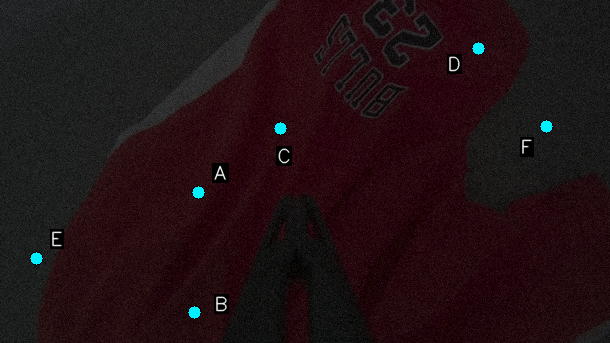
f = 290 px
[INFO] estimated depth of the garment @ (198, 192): 14 centimetres.
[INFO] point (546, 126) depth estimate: 15 centimetres.
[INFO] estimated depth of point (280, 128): 15 centimetres.
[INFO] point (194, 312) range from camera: 12 centimetres.
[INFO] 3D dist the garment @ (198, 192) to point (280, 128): 5 centimetres.
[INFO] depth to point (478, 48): 14 centimetres.
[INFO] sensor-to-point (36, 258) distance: 17 centimetres.
